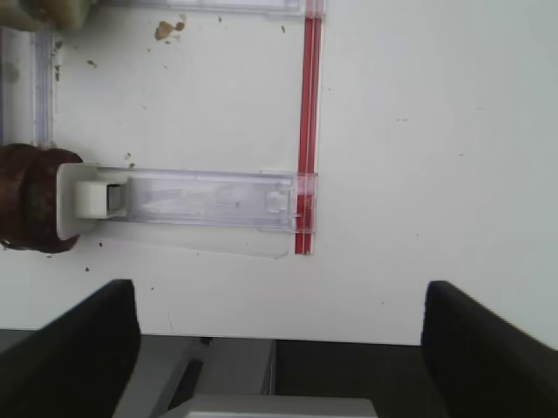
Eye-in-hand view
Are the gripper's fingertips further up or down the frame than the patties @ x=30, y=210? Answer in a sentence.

In the frame, the gripper's fingertips appear further down.

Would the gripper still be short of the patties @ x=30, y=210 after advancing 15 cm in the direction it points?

No

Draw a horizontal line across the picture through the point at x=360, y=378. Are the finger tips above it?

Yes.

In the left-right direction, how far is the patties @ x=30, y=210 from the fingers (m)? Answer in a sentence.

To be in line with the patties @ x=30, y=210, the fingertips should slide 0.121 m left.

